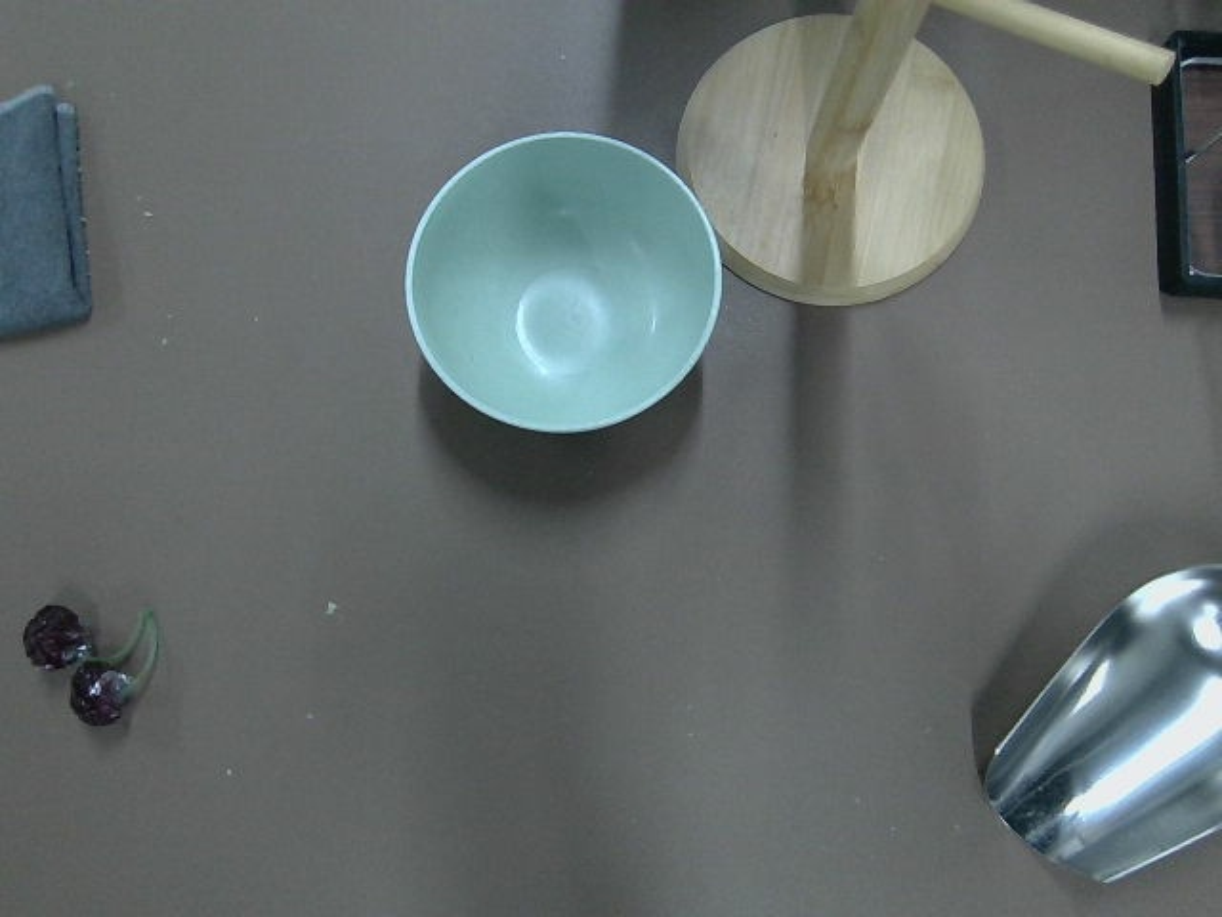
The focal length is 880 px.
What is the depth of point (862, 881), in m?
0.38
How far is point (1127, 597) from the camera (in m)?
0.40
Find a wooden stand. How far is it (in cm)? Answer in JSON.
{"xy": [833, 144], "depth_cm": 40.4}
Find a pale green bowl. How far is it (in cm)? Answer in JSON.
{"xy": [566, 268], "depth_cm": 42.3}
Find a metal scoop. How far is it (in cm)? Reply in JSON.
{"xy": [1104, 778], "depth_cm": 36.9}
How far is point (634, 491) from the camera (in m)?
0.41
